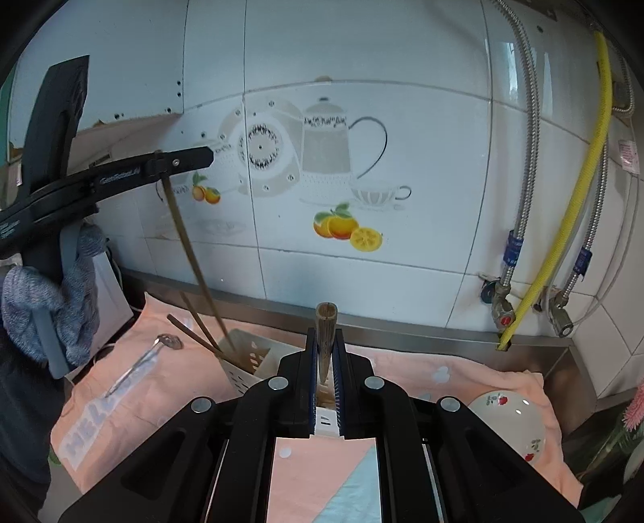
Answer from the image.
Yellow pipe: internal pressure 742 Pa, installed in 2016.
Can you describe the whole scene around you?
My black gripper is reaching over a counter covered with a pink cloth, with a white holder for utensils in the middle. A metal spoon lies on the left and a small plate on the right. Behind them is a white tiled wall with a printed kitchen design, with metal hoses and a yellow pipe on the right.
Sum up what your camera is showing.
A black gripper is held over a white utensil holder on a pink cloth, in front of a white tiled kitchen wall.
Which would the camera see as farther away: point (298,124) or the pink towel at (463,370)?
The pink towel at (463,370)
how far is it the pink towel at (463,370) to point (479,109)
41.2cm
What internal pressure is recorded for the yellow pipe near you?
742 Pa
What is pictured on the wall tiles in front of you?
A coffee pot, dishes and oranges
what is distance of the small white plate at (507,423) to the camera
28.5cm
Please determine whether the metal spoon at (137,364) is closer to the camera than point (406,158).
No
